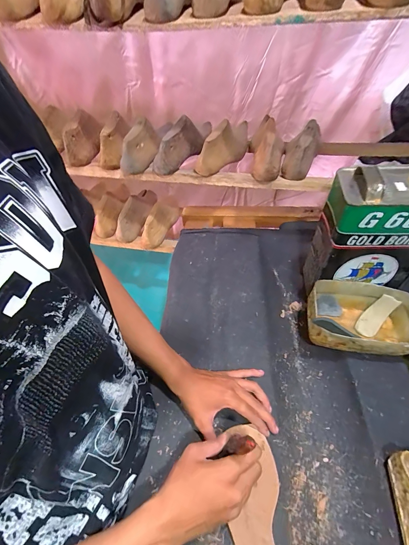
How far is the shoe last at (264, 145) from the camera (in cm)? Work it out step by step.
Opposite edges: (266, 115), (266, 183)
Real size ~ 14.5 cm
Size in the image = 183 - 115 = 68 px
Focal length ~ 270 px
Distance = focal length * real size / size in the image = 270 * 14.5 / 68 = 57.6 cm
